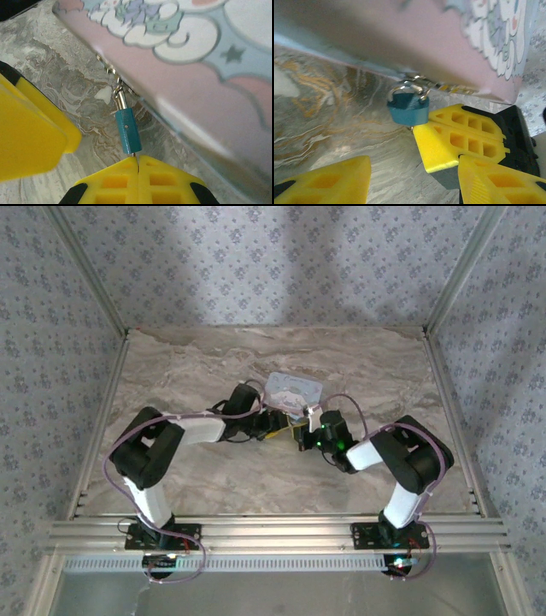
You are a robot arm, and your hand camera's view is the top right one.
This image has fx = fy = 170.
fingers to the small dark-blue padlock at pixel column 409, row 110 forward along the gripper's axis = 21 millimeters.
